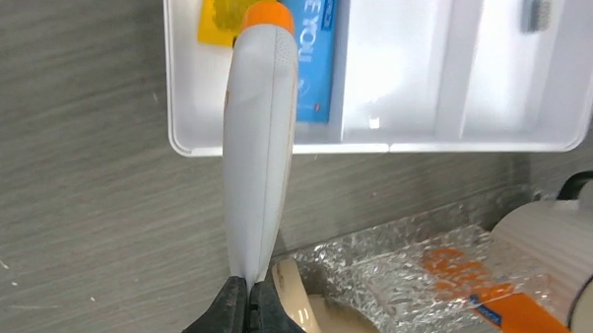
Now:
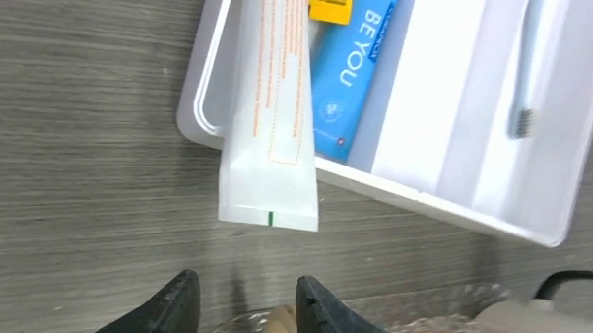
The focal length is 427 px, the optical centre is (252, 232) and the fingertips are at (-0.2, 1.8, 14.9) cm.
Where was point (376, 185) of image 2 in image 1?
[347, 150]
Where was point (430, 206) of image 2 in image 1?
[407, 151]
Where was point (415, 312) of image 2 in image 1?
[431, 228]
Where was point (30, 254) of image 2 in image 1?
[108, 250]
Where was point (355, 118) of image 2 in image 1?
[326, 83]
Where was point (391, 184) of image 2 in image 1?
[361, 146]
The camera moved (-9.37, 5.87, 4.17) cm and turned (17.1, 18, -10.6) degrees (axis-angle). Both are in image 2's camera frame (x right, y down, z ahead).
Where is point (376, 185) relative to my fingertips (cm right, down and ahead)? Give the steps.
In image 1: (347, 150)
Lens distortion: small
With the camera's turn undone = (347, 150) rotated by (-17.1, -18, 10.6) degrees = (212, 285)
Disparity in x = 212 - 376 = -164 px
Pixels from centre = 212 - 252 = -40 px
Depth = (focal length * move right - pixels from centre * move ahead) / disparity = (427 * (-9.37) - (-40) * 4.17) / (-164) = (-4000.99 - (-166.8)) / (-164) = -3834.19 / (-164) = 23.4 cm
Right of the camera = (x - centre x) * depth / focal length = (376 - 252) * 23.4 / 427 = 6.8 cm
Down from the camera = (y - centre y) * depth / focal length = (185 - 232) * 23.4 / 427 = -2.6 cm
Offset = (right, down, depth) - fingertips = (6.8, -2.6, 23.4) - (-0.2, 1.8, 14.9) = (7.0, -4.4, 8.5) cm
Between the fingers? no
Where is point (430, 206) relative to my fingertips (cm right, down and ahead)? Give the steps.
In image 1: (407, 151)
Lens distortion: small
With the camera's turn undone = (407, 151) rotated by (-17.1, -18, 10.6) degrees = (266, 297)
Disparity in x = 266 - 430 = -164 px
Pixels from centre = 266 - 252 = 14 px
Depth = (focal length * move right - pixels from centre * move ahead) / disparity = (427 * (-9.37) - 14 * 4.17) / (-164) = (-4000.99 - 58.38) / (-164) = -4059.37 / (-164) = 24.8 cm
Right of the camera = (x - centre x) * depth / focal length = (430 - 252) * 24.8 / 427 = 10.3 cm
Down from the camera = (y - centre y) * depth / focal length = (206 - 232) * 24.8 / 427 = -1.5 cm
Offset = (right, down, depth) - fingertips = (10.3, -1.5, 24.8) - (-0.2, 1.8, 14.9) = (10.5, -3.3, 9.9) cm
Between the fingers? no
